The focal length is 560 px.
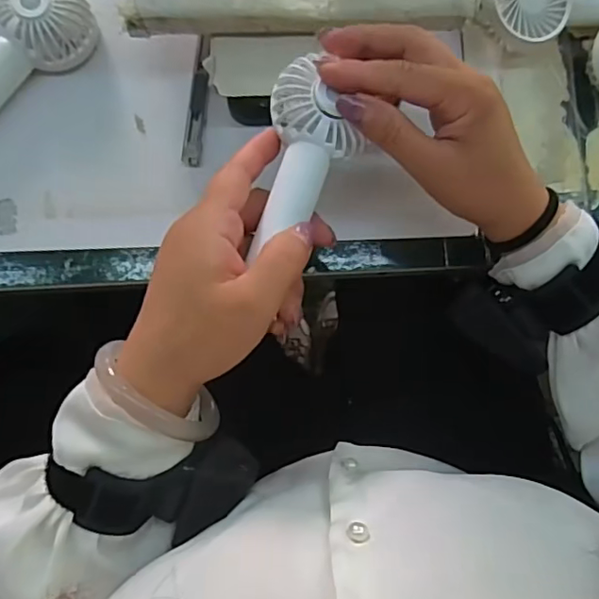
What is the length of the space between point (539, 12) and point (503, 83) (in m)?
0.048

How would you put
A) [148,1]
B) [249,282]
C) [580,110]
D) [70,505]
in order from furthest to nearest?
[580,110]
[148,1]
[70,505]
[249,282]

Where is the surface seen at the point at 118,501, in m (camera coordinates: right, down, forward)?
(-0.088, 0.102, 0.292)

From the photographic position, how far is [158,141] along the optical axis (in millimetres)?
394

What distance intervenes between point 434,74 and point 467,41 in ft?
0.495

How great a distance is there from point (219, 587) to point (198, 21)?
12.25 inches

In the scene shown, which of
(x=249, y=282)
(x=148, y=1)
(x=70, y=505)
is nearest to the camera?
(x=249, y=282)

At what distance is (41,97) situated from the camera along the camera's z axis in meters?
0.399

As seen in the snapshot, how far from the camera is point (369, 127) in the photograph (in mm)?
288

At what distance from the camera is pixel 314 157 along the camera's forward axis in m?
0.302

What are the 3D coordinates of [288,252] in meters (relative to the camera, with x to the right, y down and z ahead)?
(-0.003, -0.022, 0.273)

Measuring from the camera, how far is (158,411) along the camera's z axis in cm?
28.3

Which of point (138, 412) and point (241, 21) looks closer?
point (138, 412)

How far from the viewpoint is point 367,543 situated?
0.247 m

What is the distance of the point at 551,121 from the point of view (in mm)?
385

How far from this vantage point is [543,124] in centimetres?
38.5

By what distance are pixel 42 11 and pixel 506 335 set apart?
0.353 metres

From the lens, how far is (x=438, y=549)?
9.26 inches

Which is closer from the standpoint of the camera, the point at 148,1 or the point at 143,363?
the point at 143,363

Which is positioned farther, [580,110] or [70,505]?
[580,110]

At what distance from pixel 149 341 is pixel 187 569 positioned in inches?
4.03

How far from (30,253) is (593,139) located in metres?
0.391

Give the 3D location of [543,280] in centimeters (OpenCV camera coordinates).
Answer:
(14.1, -1.1, 30.5)
